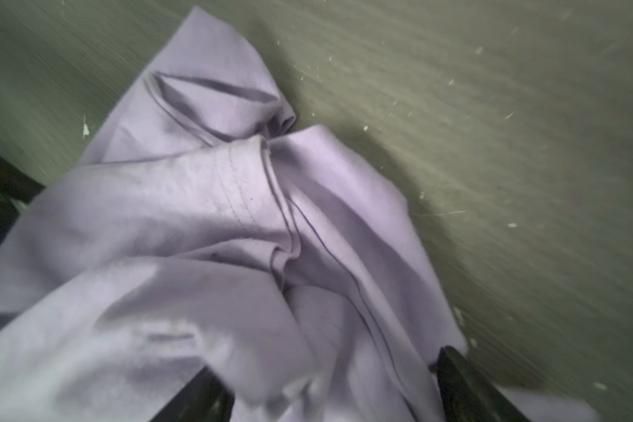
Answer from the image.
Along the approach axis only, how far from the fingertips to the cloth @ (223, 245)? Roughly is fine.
25 millimeters in the pointing direction.

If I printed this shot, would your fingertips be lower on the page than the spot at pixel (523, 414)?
No.

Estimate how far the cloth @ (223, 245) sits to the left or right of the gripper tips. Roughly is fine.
Best guess: 47 millimeters to the left.

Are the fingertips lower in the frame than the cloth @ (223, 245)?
Yes.

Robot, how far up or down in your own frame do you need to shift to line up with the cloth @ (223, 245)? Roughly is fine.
Offset is 31 millimeters up.

